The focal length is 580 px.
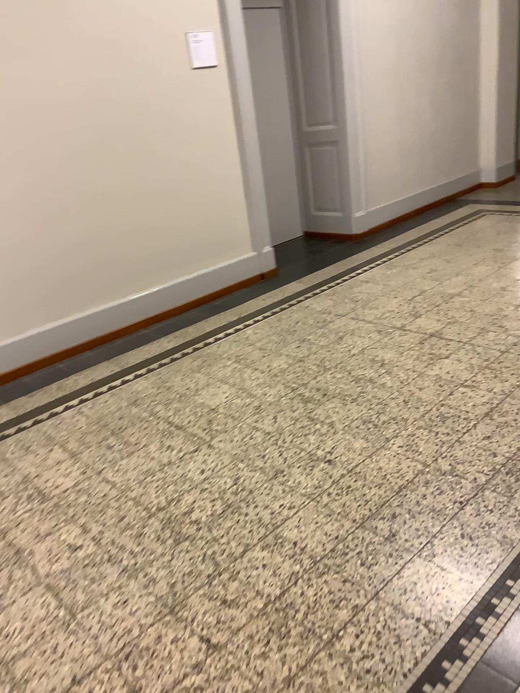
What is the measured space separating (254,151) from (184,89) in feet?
2.39

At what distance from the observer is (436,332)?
3137 mm

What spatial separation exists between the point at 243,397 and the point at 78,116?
193cm

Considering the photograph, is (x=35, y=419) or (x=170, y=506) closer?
(x=170, y=506)

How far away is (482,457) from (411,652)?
88 cm

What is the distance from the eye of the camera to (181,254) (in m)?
4.04

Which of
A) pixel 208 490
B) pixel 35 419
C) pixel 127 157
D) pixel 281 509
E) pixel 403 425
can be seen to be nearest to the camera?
pixel 281 509

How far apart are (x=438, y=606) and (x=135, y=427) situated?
153 cm

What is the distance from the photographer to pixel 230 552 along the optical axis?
1.80 metres

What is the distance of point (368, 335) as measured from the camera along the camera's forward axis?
3.22 m

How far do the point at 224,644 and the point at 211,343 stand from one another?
2.06m

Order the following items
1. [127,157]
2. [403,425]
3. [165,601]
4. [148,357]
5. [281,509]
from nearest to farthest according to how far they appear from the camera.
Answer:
[165,601]
[281,509]
[403,425]
[148,357]
[127,157]

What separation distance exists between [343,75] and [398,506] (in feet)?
13.0

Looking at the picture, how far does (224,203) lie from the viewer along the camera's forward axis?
4223mm

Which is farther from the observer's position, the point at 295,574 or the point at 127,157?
the point at 127,157

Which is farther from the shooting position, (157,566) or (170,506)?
(170,506)

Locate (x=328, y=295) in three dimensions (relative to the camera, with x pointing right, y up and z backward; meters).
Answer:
(0.47, 0.30, -3.94)

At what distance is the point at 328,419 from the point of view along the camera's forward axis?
2480 mm

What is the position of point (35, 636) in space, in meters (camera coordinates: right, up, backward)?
(-0.62, -0.83, -1.61)

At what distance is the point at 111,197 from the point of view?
3.57 meters

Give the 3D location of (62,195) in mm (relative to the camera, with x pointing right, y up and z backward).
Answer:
(-1144, 839, -3354)

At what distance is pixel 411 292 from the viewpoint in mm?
3771

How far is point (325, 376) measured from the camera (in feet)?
9.36
